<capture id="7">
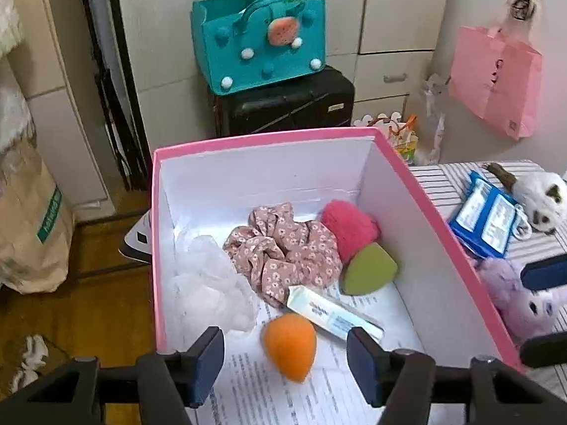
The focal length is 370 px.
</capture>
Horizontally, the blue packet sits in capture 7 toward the right.
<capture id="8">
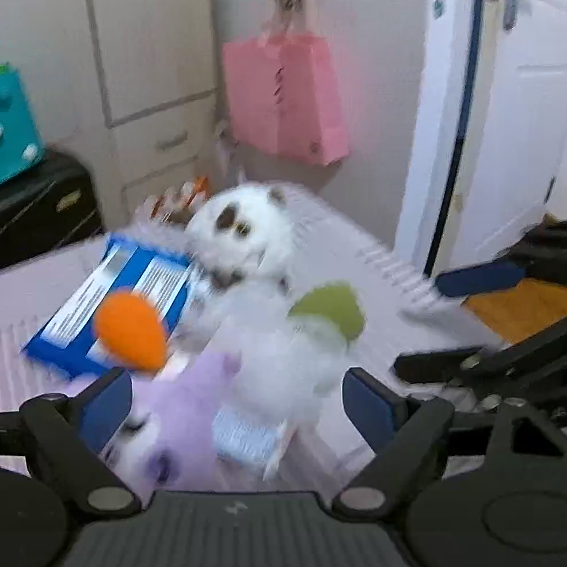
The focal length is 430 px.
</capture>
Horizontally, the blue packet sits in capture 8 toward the left.
